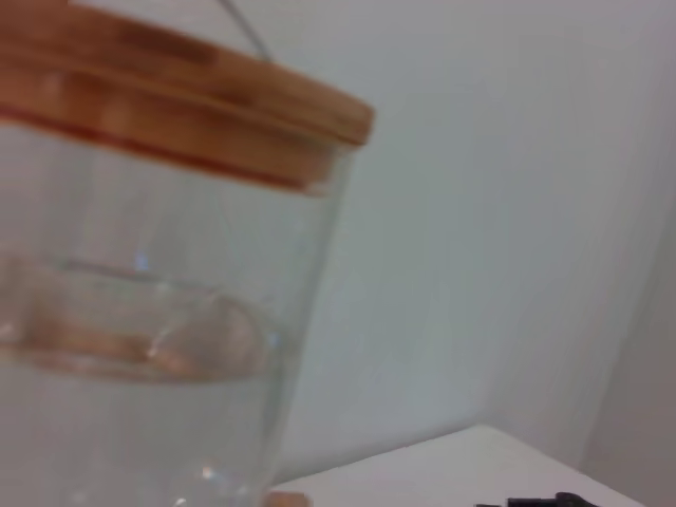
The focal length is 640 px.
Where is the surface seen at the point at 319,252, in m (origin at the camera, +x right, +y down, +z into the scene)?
(-0.010, -0.004, 0.584)

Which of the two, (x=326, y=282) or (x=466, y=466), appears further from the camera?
(x=466, y=466)

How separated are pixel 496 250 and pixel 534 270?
101mm

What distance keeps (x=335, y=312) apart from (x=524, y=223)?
0.304m

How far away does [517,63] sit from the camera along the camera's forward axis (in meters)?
0.684

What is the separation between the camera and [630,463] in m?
1.026

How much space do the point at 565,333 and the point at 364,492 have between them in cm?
46.7

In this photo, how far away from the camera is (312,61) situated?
0.513m

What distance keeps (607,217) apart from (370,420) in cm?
48.3

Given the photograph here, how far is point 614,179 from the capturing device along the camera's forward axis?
911 millimetres

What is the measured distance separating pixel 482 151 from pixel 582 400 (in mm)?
564

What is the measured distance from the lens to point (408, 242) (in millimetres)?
653

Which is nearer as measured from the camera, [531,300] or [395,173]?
[395,173]

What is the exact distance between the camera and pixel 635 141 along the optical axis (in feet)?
3.025

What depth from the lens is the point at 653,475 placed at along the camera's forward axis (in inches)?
39.23

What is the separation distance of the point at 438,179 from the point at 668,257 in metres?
0.572

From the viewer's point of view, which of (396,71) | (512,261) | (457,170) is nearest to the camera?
(396,71)

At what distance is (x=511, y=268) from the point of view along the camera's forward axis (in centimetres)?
79.8

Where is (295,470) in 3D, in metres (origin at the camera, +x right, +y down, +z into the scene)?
(-0.035, 0.210, 0.636)

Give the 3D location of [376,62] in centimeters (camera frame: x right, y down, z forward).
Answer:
(3.9, -16.7, 55.7)

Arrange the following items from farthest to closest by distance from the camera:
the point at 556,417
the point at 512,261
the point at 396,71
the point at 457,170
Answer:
the point at 556,417
the point at 512,261
the point at 457,170
the point at 396,71

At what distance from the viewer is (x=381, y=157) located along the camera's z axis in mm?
593
